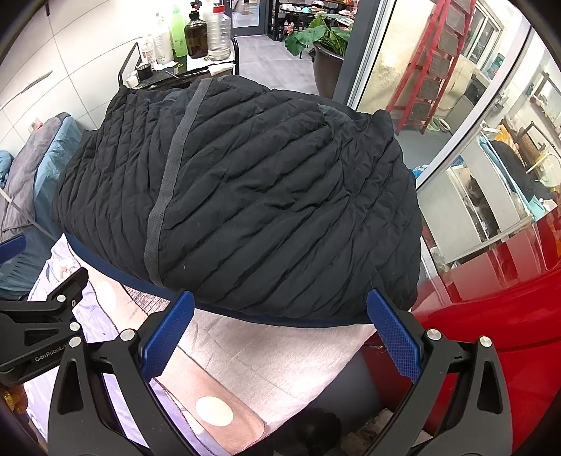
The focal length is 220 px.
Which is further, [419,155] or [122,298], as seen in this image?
[419,155]

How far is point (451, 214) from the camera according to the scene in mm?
997

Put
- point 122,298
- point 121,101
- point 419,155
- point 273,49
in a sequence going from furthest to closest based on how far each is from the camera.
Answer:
1. point 273,49
2. point 419,155
3. point 122,298
4. point 121,101

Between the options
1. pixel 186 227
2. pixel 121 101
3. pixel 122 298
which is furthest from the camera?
pixel 122 298

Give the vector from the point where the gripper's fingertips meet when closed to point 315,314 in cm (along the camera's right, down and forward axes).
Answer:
(3.5, 4.6, 7.4)

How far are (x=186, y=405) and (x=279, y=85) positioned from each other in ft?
8.43

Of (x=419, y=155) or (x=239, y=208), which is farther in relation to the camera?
(x=419, y=155)

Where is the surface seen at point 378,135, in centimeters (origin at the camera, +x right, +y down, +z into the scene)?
(13.0, -12.6, 24.2)

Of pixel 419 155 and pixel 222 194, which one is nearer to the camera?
pixel 222 194

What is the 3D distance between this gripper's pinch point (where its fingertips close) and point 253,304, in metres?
0.08

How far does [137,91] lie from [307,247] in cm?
40.5

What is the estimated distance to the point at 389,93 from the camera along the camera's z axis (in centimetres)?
135.3

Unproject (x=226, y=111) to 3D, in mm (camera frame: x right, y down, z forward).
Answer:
(-57, -131, 205)

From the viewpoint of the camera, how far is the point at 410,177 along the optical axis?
235 millimetres

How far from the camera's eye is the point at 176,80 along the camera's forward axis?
46.0cm

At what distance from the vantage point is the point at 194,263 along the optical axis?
0.19m

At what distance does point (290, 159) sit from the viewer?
214 millimetres

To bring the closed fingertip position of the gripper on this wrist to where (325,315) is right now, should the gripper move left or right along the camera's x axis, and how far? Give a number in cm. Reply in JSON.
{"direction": "right", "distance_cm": 4.6}

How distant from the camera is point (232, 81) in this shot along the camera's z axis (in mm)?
224

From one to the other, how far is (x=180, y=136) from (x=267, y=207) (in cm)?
12.0

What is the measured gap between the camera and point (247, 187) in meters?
0.20

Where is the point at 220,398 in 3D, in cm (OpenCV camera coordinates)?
(-11.3, 31.8, 31.2)

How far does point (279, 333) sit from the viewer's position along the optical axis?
368 mm

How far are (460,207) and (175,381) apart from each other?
146.1cm

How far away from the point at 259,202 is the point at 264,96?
13.5cm

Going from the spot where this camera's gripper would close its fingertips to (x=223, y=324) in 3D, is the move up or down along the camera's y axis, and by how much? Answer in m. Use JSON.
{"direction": "down", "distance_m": 0.134}

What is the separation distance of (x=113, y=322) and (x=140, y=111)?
45.2 centimetres
